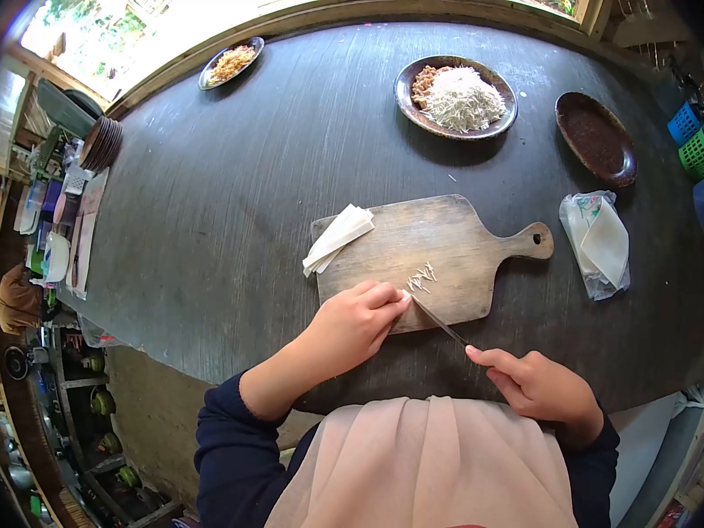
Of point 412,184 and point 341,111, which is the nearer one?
point 412,184

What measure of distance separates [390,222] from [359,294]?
0.357 ft

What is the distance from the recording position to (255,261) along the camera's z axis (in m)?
0.383

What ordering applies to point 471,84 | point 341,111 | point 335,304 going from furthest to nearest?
point 341,111
point 471,84
point 335,304

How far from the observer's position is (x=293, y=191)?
1.277ft

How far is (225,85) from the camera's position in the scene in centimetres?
48.8

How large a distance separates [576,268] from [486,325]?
165 mm

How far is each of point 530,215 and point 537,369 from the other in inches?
8.35

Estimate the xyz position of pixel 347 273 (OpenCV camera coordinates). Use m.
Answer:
(-0.006, 0.012, 0.337)

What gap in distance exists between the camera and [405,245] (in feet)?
1.075

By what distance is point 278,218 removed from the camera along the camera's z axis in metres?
0.388

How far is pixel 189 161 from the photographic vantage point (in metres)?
0.464

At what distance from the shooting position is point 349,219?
0.336 metres

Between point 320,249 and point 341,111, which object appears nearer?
point 320,249

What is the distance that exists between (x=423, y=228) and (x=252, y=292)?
25.5 centimetres

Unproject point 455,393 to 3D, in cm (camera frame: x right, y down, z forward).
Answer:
(13.2, 16.4, 29.8)

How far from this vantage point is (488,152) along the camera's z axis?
333mm

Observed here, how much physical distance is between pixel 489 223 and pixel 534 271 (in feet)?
0.294

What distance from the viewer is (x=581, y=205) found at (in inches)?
10.28

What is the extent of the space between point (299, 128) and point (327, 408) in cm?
43.5

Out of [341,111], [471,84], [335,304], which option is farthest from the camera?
[341,111]

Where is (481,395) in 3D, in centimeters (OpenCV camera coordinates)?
(16.6, 16.7, 28.8)
